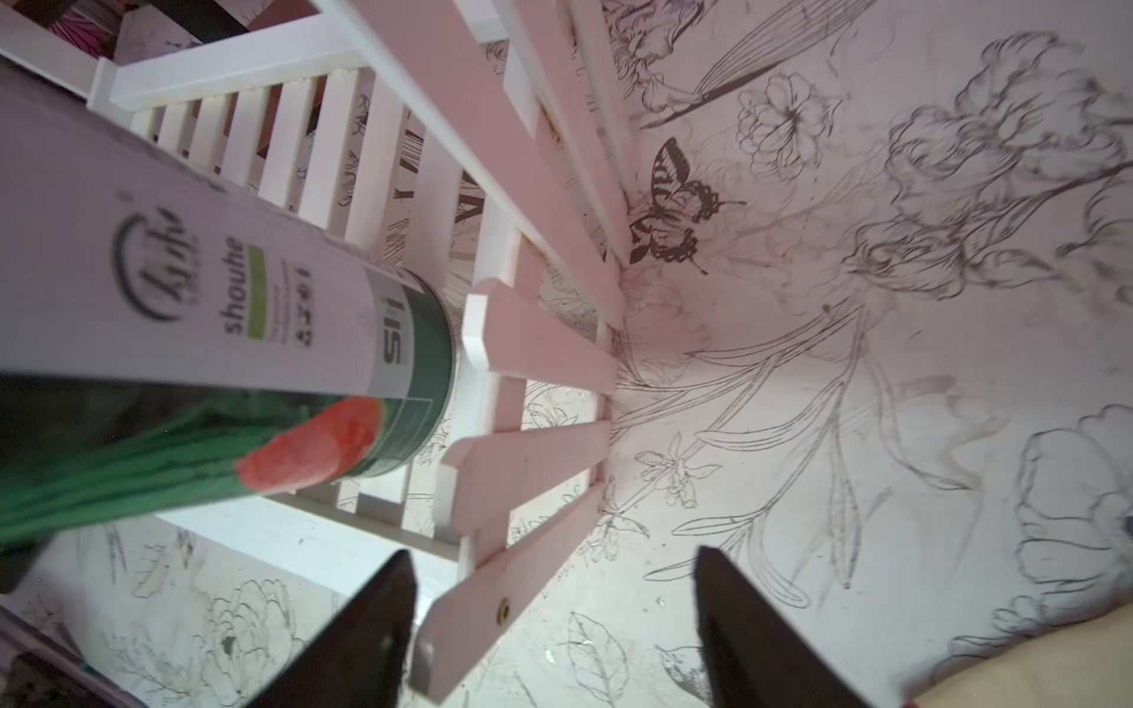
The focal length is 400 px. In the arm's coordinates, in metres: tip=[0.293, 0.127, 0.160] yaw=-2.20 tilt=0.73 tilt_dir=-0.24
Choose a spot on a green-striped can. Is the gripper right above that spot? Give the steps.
Green-striped can: at (222, 357)
Going straight down, the gripper lands at: (643, 492)
Offset right in the picture ≈ -0.047 m
Offset up in the picture ≈ 0.042 m
Picture right, in the arm's axes = (cos(yaw), sin(yaw)) = (cos(-2.20), sin(-2.20)) = (-0.589, -0.808)
Picture up, in the arm's axes = (-sin(yaw), cos(yaw)) = (0.808, -0.589)
Move = offset right × picture right + offset up × picture up = -0.047 × (-0.589, -0.808) + 0.042 × (0.808, -0.589) = (0.062, 0.013) m
Target = tip + move = (0.293, 0.127) + (0.062, 0.013) = (0.355, 0.140) m
Distance to move = √(0.062² + 0.013²) = 0.063 m
Lined up (within 0.02 m)? 0.063 ≥ 0.02, so no
